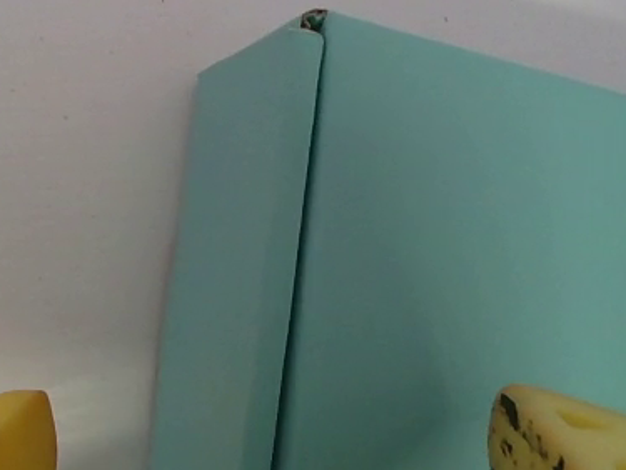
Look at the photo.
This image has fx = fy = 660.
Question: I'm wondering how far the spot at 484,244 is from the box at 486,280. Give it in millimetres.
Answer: 6 mm

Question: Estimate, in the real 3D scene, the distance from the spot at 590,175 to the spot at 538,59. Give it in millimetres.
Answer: 65 mm

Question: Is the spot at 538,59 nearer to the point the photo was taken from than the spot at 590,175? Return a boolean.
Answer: false

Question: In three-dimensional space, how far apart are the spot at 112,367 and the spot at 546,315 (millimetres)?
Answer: 78 mm

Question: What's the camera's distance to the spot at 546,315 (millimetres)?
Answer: 114 mm

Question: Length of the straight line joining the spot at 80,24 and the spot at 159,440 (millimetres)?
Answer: 79 mm

